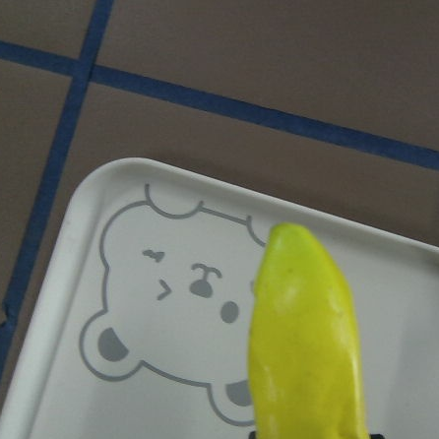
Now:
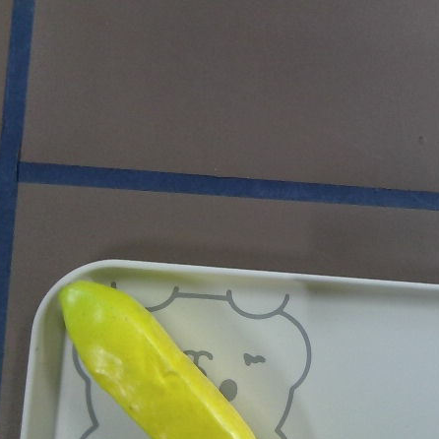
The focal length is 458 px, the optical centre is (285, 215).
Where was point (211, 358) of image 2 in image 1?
[218, 275]
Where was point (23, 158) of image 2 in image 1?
[97, 62]
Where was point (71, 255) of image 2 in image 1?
[118, 153]
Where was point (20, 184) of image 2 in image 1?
[90, 83]
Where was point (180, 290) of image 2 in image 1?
[205, 206]
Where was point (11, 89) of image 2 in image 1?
[101, 1]
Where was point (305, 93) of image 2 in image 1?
[364, 39]
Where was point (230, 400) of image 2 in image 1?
[227, 319]
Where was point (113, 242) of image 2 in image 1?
[155, 149]
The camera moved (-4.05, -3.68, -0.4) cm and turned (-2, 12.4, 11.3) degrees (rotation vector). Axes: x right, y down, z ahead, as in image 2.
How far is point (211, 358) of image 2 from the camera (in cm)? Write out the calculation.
In image 1: (218, 275)
Lens distortion: small
With the camera's turn undone = (218, 275) rotated by (2, -12.4, -11.3) degrees = (125, 284)
Disparity in x = 125 - 211 = -86 px
Pixels from centre = 125 - 285 = -160 px
Depth = (focal length * move right - pixels from centre * move ahead) / disparity = (458 * (-4.05) - (-160) * (-0.4)) / (-86) = (-1854.9 - 64) / (-86) = -1918.9 / (-86) = 22.3 cm
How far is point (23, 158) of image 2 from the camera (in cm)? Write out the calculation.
In image 1: (97, 62)
Lens distortion: small
With the camera's turn undone = (97, 62) rotated by (2, -12.4, -11.3) degrees = (-69, 79)
Disparity in x = -69 - 23 = -92 px
Pixels from centre = -69 - 285 = -354 px
Depth = (focal length * move right - pixels from centre * move ahead) / disparity = (458 * (-4.05) - (-354) * (-0.4)) / (-92) = (-1854.9 - 141.6) / (-92) = -1996.5 / (-92) = 21.7 cm
